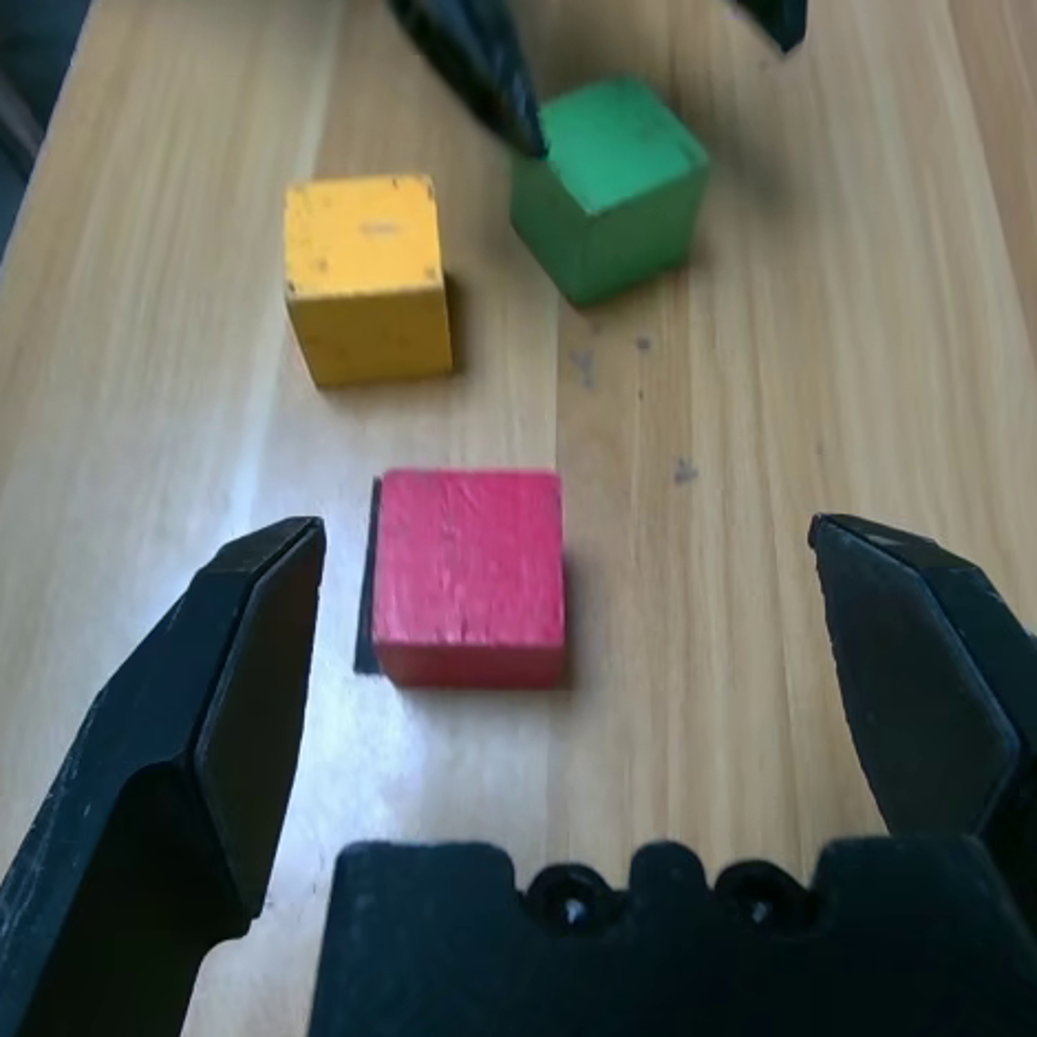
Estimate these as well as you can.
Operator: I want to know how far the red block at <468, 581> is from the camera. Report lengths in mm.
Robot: 179 millimeters
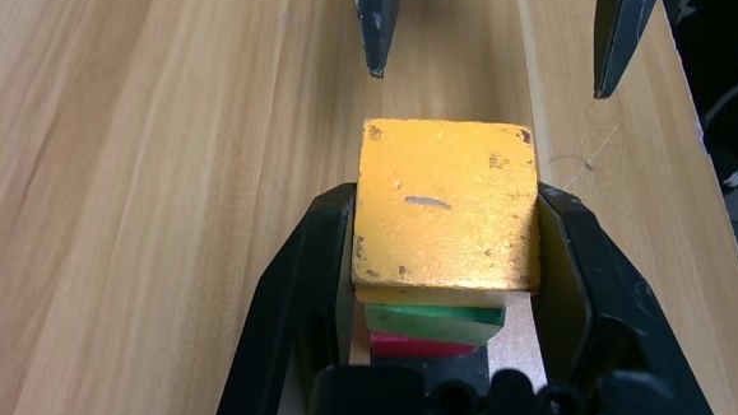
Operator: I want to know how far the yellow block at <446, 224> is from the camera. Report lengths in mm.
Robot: 106 millimeters
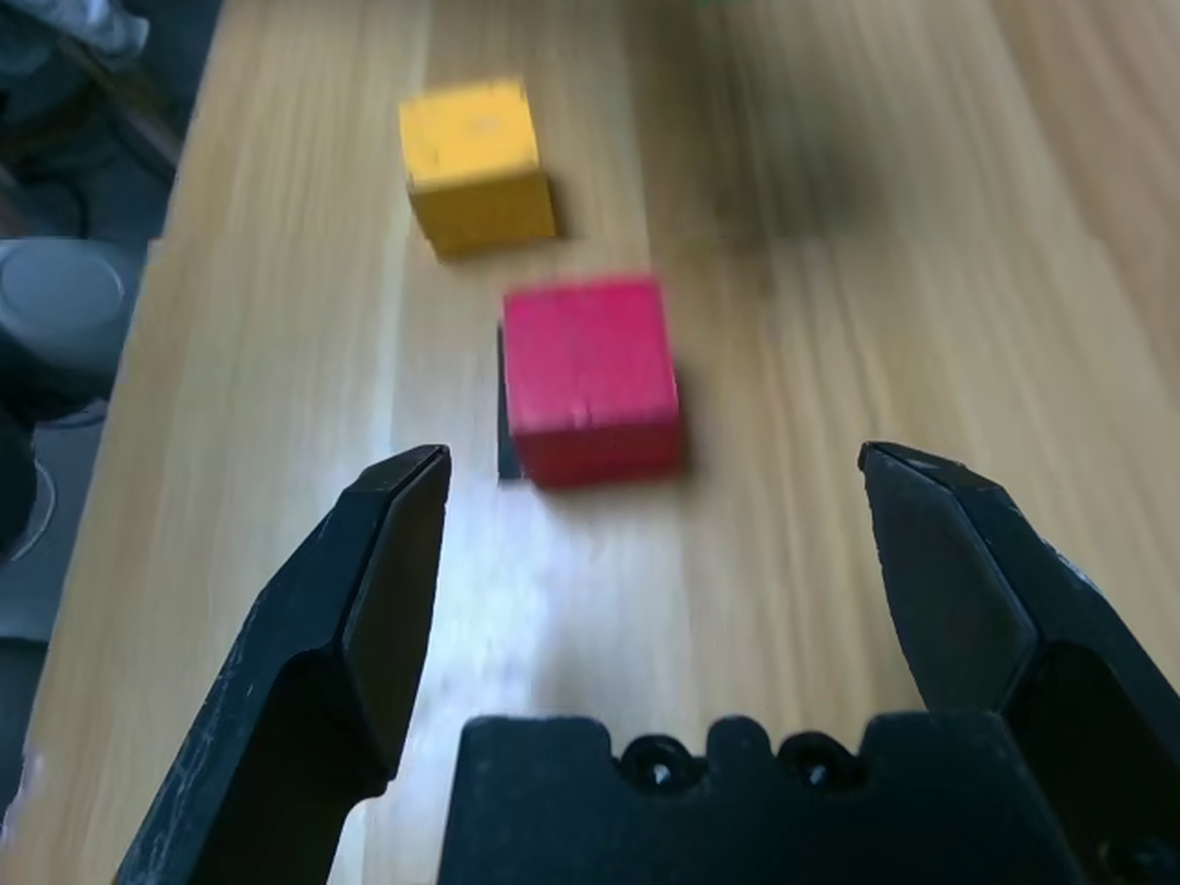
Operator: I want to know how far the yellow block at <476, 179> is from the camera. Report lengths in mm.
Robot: 211 millimeters
